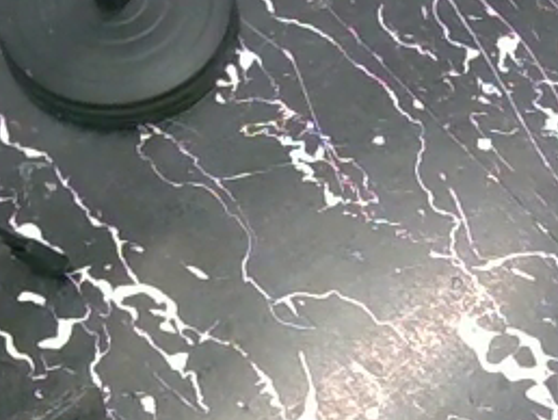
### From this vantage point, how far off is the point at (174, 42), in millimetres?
397 millimetres or so.

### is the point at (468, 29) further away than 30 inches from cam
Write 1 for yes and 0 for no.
0

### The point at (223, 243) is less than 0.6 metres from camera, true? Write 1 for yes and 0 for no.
1

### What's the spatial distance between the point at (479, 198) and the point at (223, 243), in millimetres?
That's roughly 115 millimetres.

